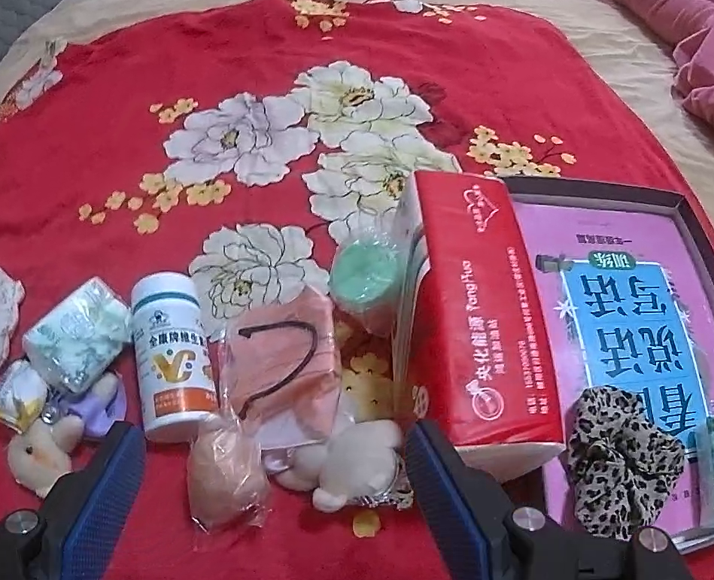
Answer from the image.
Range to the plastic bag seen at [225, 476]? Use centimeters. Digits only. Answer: 21.0
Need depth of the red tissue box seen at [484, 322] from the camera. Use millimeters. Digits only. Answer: 228
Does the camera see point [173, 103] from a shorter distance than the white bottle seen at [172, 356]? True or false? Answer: false
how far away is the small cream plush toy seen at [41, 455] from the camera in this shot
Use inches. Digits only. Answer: 8.9
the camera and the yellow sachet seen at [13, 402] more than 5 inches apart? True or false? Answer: true
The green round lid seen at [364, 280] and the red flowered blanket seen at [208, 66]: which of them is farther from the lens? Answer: red flowered blanket
